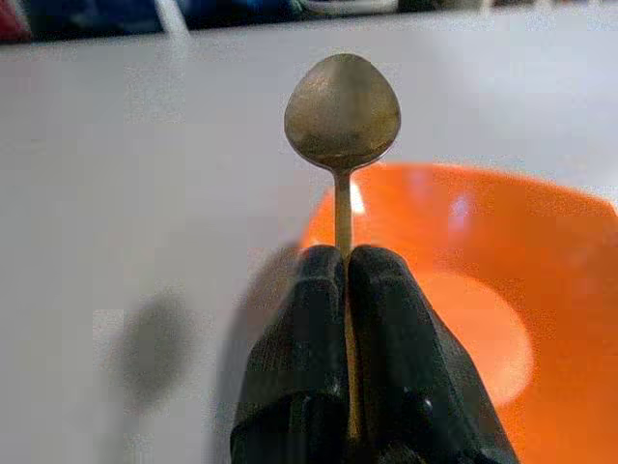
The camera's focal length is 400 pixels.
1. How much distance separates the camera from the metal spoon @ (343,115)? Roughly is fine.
0.13 metres from the camera.
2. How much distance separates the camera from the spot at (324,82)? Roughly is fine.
0.14 metres from the camera.
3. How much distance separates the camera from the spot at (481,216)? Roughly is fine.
0.23 metres from the camera.
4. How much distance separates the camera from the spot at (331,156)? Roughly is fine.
0.13 metres from the camera.
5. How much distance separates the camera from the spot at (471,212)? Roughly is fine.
0.23 metres from the camera.
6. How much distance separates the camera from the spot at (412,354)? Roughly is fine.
0.06 metres from the camera.
